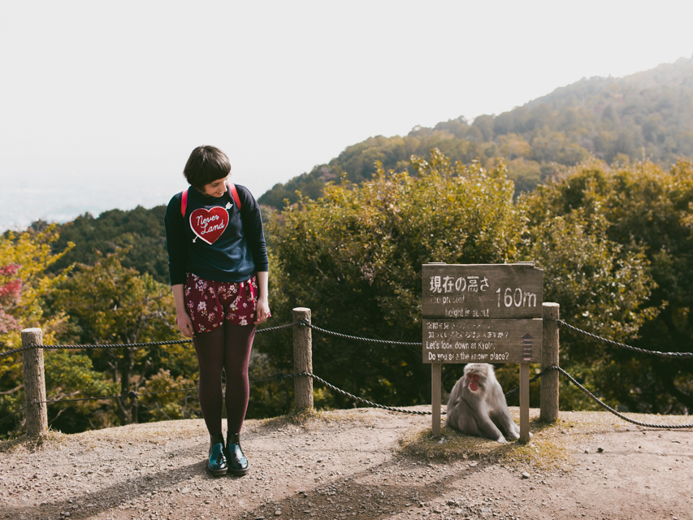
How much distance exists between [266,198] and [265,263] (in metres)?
43.6

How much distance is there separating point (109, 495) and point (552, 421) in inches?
130

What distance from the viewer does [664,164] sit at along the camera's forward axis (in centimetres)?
7035

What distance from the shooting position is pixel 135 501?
2.99 meters

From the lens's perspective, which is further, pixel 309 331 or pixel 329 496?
pixel 309 331

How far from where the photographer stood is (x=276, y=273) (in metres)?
14.8

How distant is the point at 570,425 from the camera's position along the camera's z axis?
3.98 m

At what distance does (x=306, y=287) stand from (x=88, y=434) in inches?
313

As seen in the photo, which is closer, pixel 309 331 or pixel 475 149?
pixel 309 331

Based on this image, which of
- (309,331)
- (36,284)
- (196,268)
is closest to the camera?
(196,268)

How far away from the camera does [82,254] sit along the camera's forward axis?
1327 inches

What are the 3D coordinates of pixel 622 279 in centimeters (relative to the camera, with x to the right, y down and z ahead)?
(651, 47, 1137)

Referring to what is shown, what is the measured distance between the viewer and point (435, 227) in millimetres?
10317

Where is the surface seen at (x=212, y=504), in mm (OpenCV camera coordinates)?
(-783, 1428, 2893)

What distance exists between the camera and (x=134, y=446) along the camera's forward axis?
12.6 ft

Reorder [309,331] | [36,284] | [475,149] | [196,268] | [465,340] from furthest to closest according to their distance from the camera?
[475,149], [36,284], [309,331], [465,340], [196,268]

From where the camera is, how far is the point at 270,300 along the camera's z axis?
42.8 feet

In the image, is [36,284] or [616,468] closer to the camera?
[616,468]

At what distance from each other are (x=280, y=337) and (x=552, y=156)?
237 feet

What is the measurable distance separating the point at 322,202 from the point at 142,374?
1001cm

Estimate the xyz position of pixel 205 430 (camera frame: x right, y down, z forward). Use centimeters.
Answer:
(-118, 142, 413)

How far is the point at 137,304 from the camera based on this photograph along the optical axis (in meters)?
16.3

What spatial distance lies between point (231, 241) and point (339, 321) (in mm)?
8704
